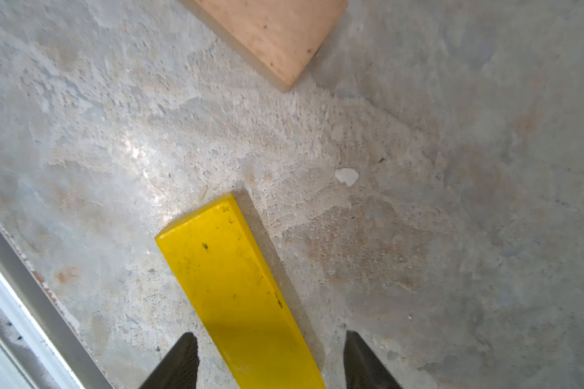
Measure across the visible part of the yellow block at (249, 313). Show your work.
True size ≈ 3.0 cm
Edge pixels: (210, 334), (282, 297)
Size in the image = √((282 - 210)² + (334 - 297)²) = 81 px
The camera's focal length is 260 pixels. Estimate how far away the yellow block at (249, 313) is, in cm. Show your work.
Depth = focal length × true size / size in the image = 260 × 3.0 / 81 = 9.6 cm
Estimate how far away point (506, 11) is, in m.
0.101
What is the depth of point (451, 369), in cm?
12.7
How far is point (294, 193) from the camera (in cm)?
10.8
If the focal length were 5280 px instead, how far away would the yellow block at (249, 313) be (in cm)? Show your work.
Depth = focal length × true size / size in the image = 5280 × 3.0 / 81 = 195.6 cm
